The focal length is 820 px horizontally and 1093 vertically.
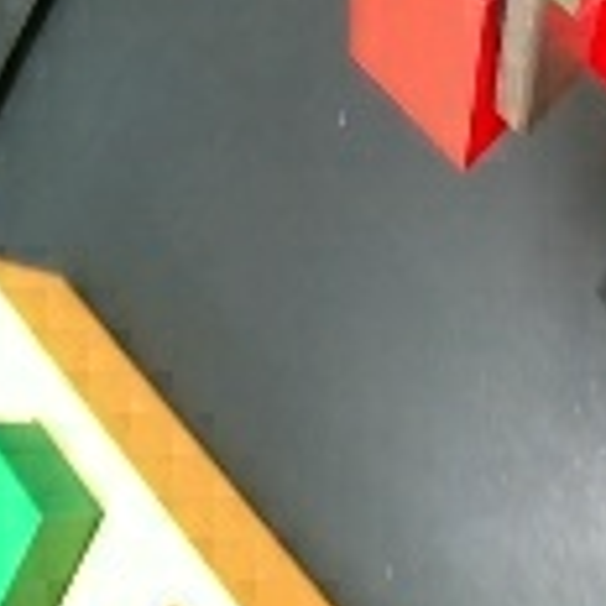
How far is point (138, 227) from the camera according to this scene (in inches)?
14.10

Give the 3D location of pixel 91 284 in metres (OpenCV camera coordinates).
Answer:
(-0.089, -0.007, 0.366)

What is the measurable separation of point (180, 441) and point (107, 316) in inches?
2.51

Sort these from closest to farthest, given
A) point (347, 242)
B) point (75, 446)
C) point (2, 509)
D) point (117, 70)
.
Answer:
point (2, 509)
point (75, 446)
point (347, 242)
point (117, 70)

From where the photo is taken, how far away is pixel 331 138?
320mm

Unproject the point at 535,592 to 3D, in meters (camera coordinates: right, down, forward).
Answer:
(0.077, 0.071, 0.271)

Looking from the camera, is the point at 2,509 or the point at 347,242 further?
the point at 347,242

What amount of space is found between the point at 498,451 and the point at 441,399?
2.4 centimetres

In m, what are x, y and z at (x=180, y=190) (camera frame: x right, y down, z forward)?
(-0.050, -0.036, 0.350)

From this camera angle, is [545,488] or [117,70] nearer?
[545,488]

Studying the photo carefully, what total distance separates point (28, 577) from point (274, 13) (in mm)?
181

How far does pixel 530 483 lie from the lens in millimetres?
275

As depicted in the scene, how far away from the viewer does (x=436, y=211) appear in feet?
0.978

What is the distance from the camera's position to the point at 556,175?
0.914 ft

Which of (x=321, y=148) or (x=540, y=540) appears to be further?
(x=321, y=148)

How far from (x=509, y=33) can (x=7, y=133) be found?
0.318 meters

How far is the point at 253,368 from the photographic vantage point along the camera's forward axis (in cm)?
32.6

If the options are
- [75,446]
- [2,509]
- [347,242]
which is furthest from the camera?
[347,242]

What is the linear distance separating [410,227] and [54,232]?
167mm

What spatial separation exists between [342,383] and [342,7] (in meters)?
0.112

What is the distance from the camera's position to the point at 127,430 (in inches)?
11.85

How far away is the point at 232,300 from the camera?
334mm

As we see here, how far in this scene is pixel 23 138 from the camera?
0.394m
